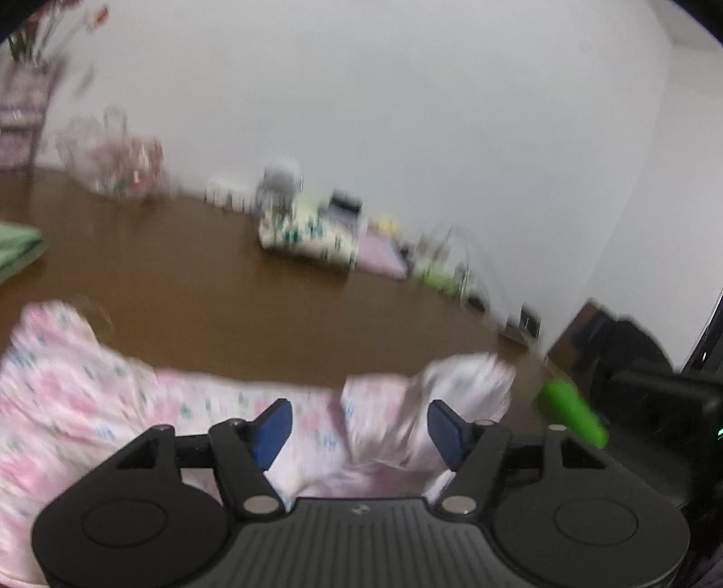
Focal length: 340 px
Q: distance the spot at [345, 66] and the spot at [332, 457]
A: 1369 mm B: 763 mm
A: B
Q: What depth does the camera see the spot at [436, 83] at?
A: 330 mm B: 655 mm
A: B
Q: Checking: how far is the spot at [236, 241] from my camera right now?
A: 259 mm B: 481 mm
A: B
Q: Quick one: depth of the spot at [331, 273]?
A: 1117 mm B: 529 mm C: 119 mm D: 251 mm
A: B
